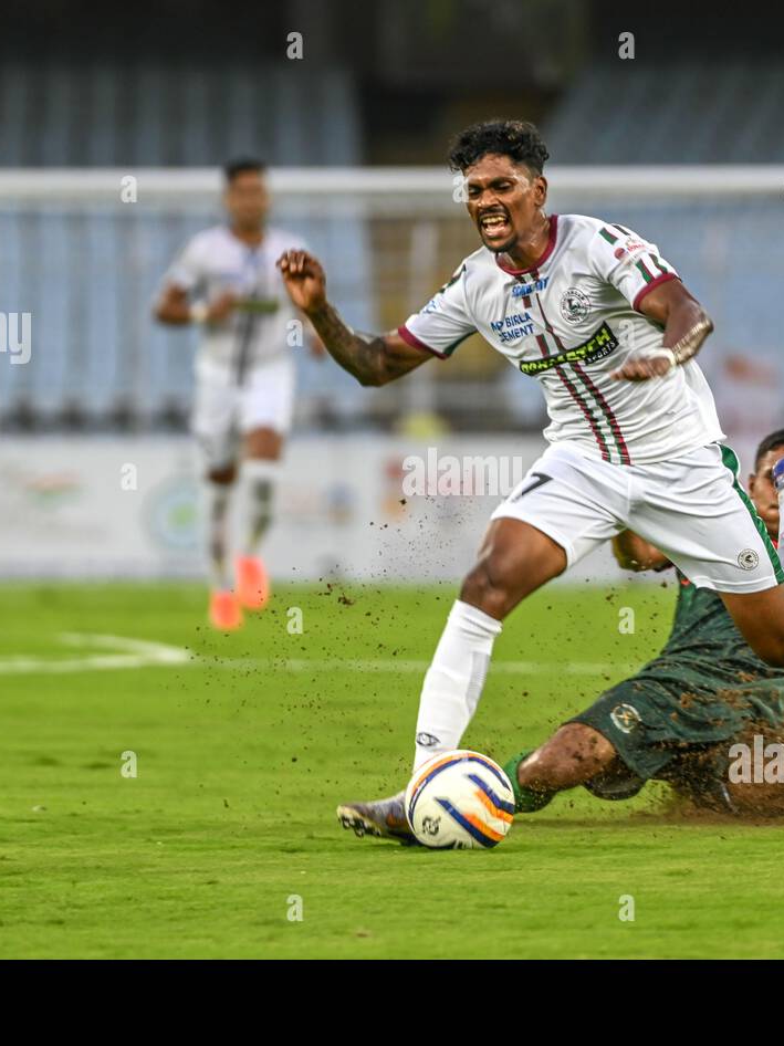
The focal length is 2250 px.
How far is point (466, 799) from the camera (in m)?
6.320
